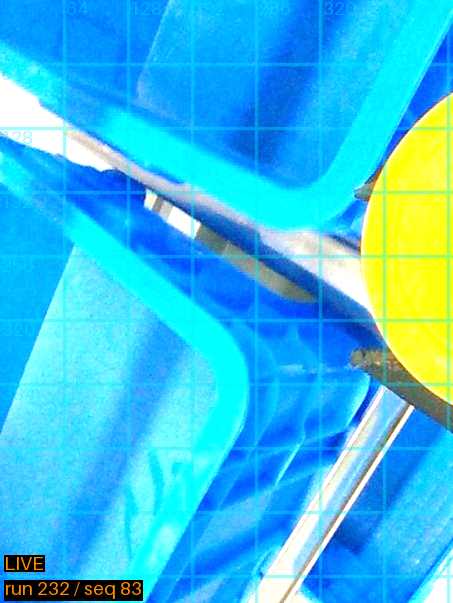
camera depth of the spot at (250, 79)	0.41 meters
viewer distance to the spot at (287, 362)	0.24 meters
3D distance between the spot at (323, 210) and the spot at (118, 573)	0.40 meters
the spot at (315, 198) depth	0.20 meters
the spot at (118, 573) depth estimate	0.46 meters
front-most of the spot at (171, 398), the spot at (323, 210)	the spot at (323, 210)
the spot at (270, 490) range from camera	0.28 meters
